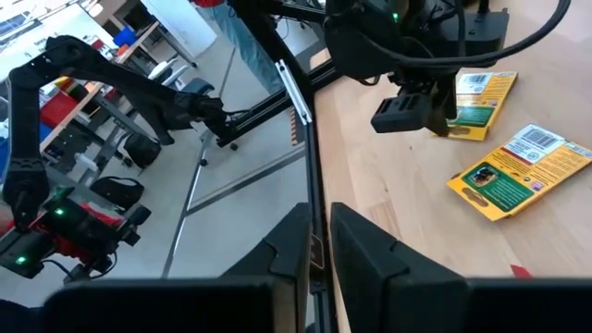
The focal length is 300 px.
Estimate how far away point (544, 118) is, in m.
0.342
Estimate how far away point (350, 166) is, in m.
0.479
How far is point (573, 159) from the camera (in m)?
0.288
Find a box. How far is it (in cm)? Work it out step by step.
Pixel: (524, 167)
Edges: (471, 204), (565, 139)
Size in pixels = sqrt((565 - 471)^2 + (204 - 139)^2) = 114 px
Real size ≈ 11.2 cm
Depth = focal length * real size / size in pixels = 300 * 11.2 / 114 = 29.5 cm
